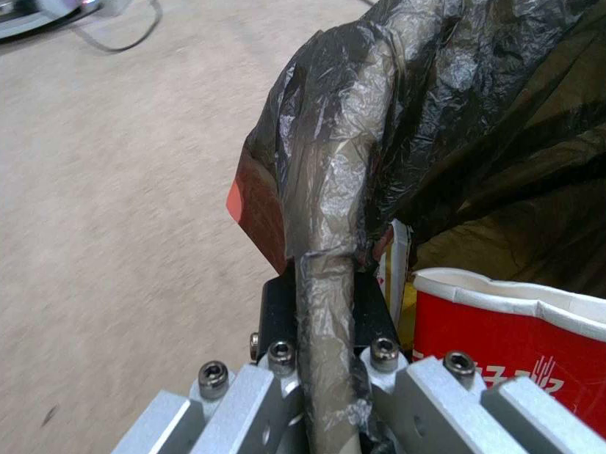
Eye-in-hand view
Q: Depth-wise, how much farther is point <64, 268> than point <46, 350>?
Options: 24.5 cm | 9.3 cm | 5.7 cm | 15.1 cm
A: 9.3 cm
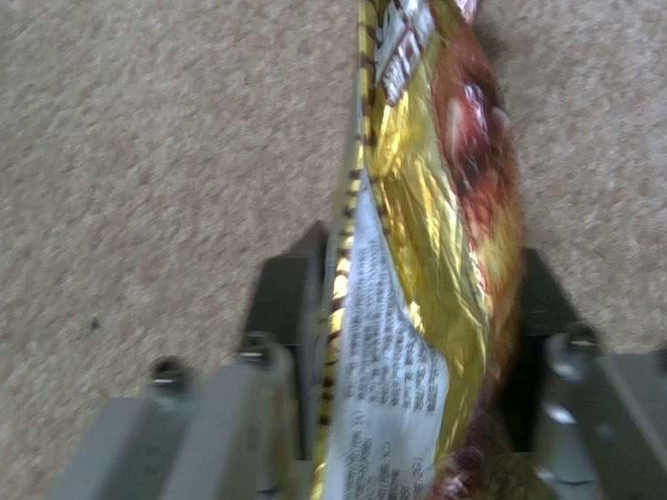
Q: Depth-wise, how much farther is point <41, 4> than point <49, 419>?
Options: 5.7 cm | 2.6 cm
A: 2.6 cm
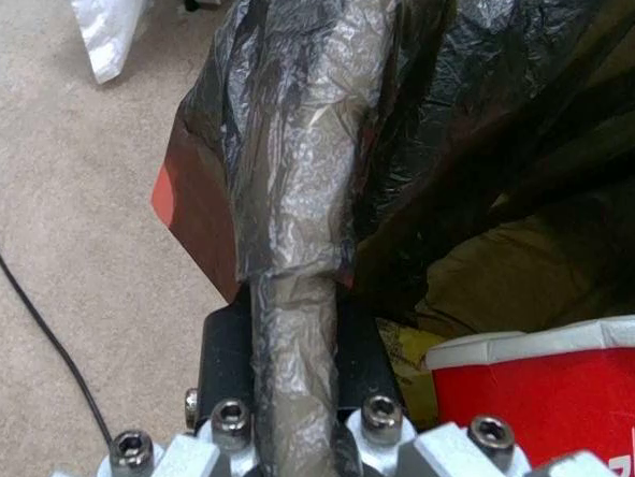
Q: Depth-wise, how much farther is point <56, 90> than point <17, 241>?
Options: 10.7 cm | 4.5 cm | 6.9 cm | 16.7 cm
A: 16.7 cm
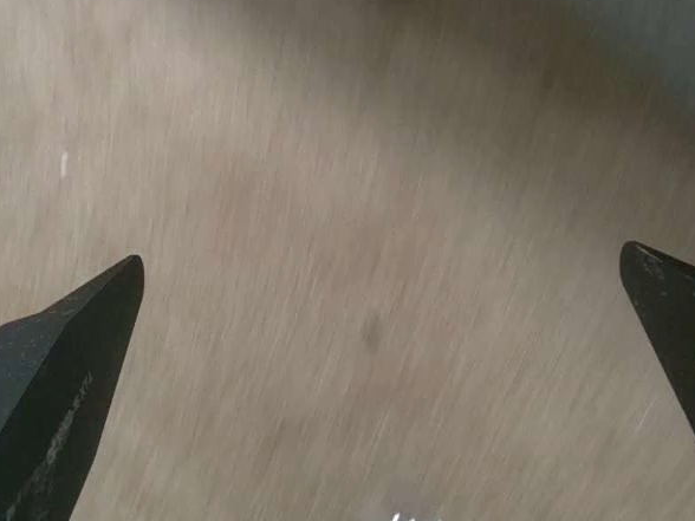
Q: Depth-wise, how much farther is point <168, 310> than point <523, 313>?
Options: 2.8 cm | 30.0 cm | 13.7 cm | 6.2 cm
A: 6.2 cm
